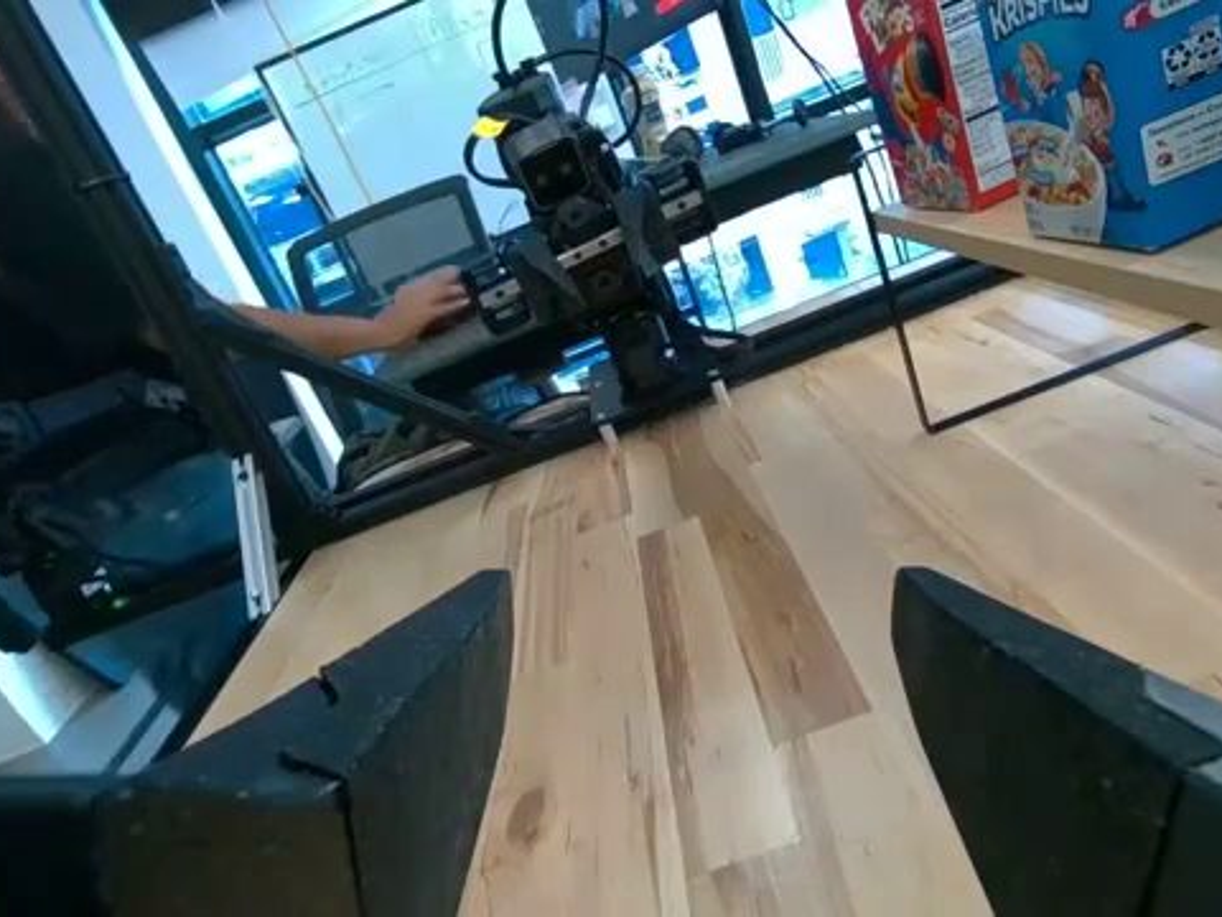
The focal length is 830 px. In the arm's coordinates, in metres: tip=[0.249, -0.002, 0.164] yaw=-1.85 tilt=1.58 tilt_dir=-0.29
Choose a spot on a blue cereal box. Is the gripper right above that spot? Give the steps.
Blue cereal box: at (1123, 98)
Going straight down, the gripper lands: below the picture
Error right in the picture ≈ 0.151 m
Error up in the picture ≈ 0.166 m
Picture right, in the arm's axes = (cos(yaw), sin(yaw)) = (cos(-1.85), sin(-1.85)) = (-0.276, -0.961)
Picture up, in the arm's axes = (-sin(yaw), cos(yaw)) = (0.961, -0.276)
Move = error right · picture right + error up · picture up = 0.151 · (-0.276, -0.961) + 0.166 · (0.961, -0.276) = (0.118, -0.191) m
New position = tip + move = (0.249, -0.002) + (0.118, -0.191) = (0.367, -0.193) m
Distance to move = √(0.118² + (-0.191)²) = 0.225 m
Lined up (within 0.02 m)? 0.225 ≥ 0.02, so no
